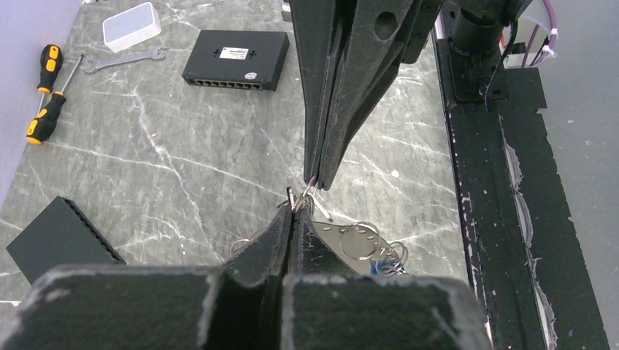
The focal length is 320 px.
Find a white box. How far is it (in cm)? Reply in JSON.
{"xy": [130, 27], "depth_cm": 59.2}
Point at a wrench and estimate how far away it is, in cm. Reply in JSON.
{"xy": [99, 63], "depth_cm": 59.5}
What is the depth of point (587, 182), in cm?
37.0
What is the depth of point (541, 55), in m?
0.44
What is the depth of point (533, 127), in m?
0.40
